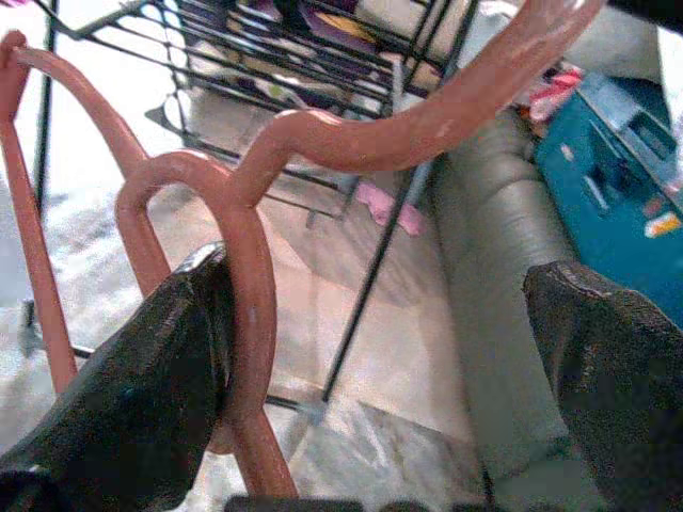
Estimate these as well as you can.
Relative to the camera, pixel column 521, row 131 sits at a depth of 107.5 centimeters.
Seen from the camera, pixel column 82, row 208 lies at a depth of 100.5 centimeters.
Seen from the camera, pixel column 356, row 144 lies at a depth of 6.7 centimeters.
